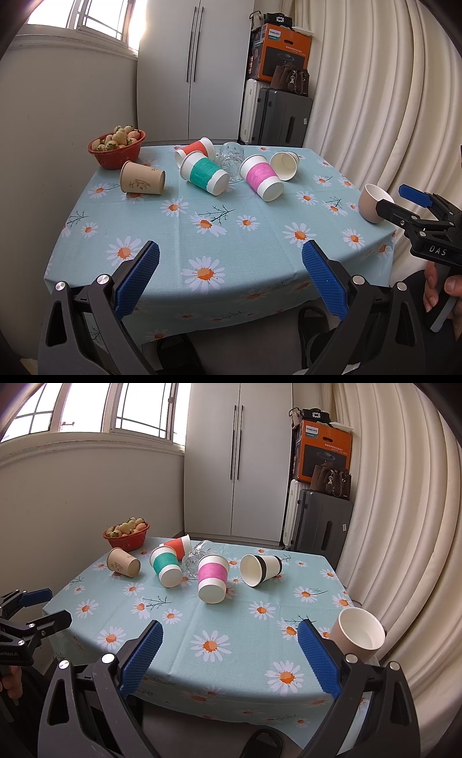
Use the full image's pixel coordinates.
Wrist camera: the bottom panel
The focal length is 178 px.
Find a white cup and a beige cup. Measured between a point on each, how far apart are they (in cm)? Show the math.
White cup: at (259, 569), depth ≈ 39.2 cm
Beige cup: at (358, 635), depth ≈ 23.5 cm
Difference in the image plane ≈ 19.6 cm
Depth difference = 39.2 − 23.5 = 15.7 cm
Straight-line distance = √(difference in the image plane² + depth difference²) = √(19.6² + 15.7²) = 25.1 cm
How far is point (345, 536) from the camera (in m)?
1.079
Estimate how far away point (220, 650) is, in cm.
27.1
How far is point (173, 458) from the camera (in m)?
1.279
